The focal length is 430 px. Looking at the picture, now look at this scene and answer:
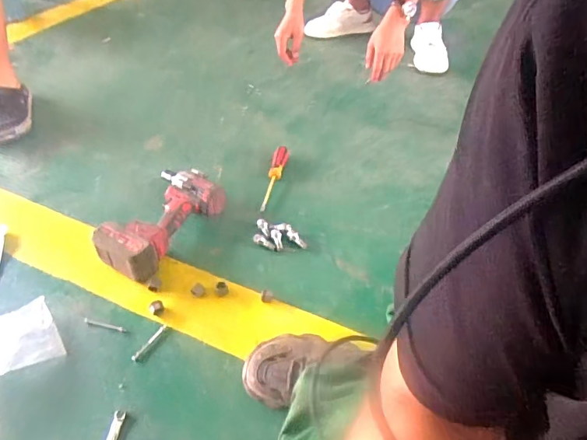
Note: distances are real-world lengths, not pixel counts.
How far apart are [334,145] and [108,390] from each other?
28.35 inches

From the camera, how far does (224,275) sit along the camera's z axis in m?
0.80

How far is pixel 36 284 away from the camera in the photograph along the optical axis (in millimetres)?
783

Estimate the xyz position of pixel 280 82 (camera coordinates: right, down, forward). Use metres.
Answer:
(-0.035, -0.377, 1.180)

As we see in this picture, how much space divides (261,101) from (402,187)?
43.6 cm

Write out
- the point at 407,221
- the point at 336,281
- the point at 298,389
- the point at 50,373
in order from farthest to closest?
1. the point at 407,221
2. the point at 336,281
3. the point at 50,373
4. the point at 298,389

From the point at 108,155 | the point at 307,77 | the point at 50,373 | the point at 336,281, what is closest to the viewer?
the point at 50,373

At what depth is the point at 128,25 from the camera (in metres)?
1.49

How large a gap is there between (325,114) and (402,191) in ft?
1.03

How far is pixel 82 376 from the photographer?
26.06 inches

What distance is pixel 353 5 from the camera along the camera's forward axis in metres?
1.47

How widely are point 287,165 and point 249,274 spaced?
0.32 meters

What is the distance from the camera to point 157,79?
151.0 cm

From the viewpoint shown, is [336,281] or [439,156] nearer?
[336,281]

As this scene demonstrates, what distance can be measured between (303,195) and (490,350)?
0.78 meters

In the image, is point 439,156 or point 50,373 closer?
point 50,373

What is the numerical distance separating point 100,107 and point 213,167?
26.42 inches

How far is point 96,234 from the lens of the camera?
2.541 feet

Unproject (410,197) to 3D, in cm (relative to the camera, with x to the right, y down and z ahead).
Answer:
(26.0, -5.1, 96.0)

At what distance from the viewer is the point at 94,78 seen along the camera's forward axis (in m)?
1.43

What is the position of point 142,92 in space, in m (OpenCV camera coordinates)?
(-0.523, -0.439, 1.494)

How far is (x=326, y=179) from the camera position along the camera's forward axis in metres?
1.01
